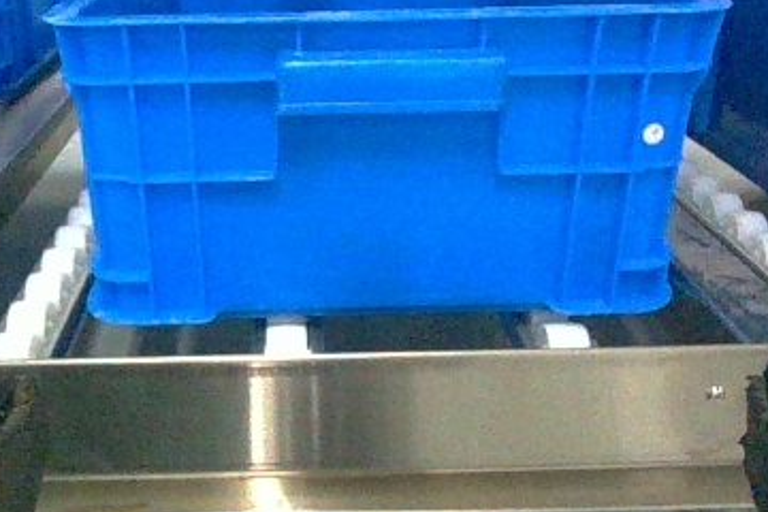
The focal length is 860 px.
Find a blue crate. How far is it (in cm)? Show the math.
Location: (385, 118)
Endpoints: (84, 130), (686, 115)
Size in the image = √((686 - 84)² + (130 - 115)²) = 602 px
Physical size ≈ 28.9 cm
Distance = focal length × physical size / size in the image = 860 × 28.9 / 602 = 41.3 cm
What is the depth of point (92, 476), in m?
0.423
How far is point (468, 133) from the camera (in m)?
0.411
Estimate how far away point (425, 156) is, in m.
0.416
